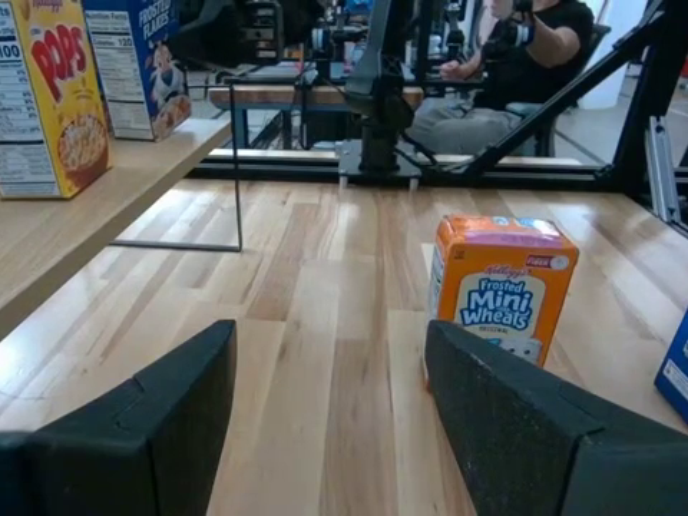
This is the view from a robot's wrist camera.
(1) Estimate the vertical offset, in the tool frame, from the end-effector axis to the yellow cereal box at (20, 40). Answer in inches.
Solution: Up: 3.2 in
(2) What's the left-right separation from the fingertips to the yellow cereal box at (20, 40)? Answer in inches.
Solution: Left: 5.8 in
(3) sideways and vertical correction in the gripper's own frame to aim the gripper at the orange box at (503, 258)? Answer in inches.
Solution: Right: 4.5 in / down: 1.5 in
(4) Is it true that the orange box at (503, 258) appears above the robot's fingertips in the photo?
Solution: Yes
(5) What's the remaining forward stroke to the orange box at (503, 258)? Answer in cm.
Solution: 16.5 cm
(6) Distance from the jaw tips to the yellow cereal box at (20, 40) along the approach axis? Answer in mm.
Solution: 153 mm
